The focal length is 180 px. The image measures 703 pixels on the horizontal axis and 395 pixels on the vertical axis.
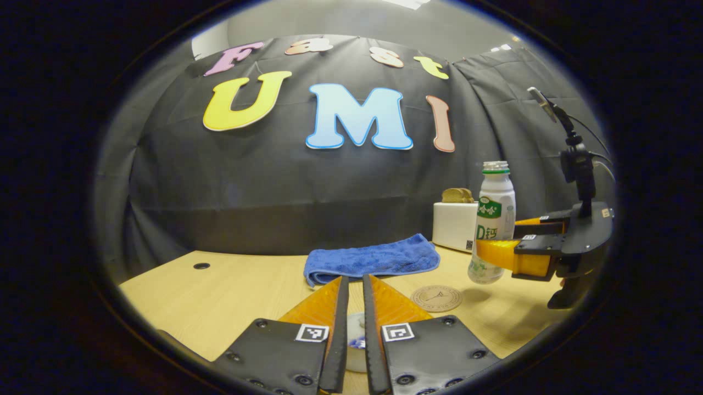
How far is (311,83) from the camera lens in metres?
0.536

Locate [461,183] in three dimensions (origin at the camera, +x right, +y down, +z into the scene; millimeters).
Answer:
(453, -90, 666)

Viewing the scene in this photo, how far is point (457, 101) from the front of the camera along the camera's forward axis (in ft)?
2.280

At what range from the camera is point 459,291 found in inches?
9.39

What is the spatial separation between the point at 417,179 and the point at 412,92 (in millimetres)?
466

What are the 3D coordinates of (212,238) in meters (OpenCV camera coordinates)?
(-0.512, 0.147, 0.464)

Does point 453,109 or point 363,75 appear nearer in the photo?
point 363,75

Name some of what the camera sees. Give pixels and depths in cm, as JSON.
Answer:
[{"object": "blue towel", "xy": [372, 259], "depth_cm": 41.2}]

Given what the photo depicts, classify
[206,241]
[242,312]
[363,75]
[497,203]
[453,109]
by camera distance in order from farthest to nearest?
[453,109] → [363,75] → [206,241] → [242,312] → [497,203]

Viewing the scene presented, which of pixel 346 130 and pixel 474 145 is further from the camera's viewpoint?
pixel 474 145

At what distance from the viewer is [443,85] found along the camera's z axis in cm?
68.0

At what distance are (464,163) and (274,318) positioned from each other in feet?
2.874

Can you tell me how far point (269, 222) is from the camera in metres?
0.521

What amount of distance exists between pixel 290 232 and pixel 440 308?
484mm

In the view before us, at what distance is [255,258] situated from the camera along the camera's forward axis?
1.607ft

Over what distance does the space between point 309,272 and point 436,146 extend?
0.657m

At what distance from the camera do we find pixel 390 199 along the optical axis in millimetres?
609

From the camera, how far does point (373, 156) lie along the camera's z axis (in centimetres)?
58.7
